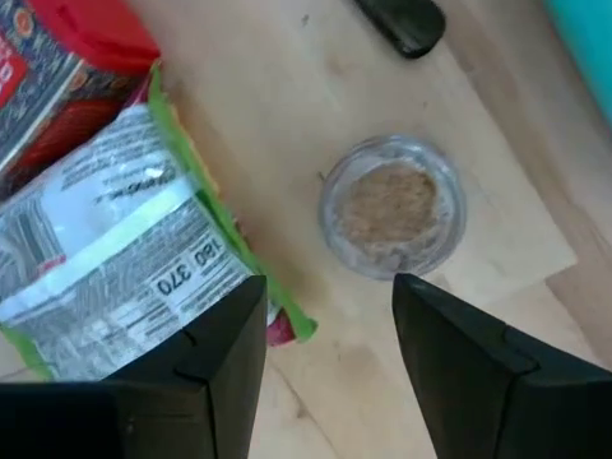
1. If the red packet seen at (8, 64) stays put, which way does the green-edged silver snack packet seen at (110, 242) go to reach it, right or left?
left
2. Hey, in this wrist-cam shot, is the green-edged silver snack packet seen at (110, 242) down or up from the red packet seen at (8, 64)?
down
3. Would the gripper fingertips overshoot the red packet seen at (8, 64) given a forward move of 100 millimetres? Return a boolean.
true
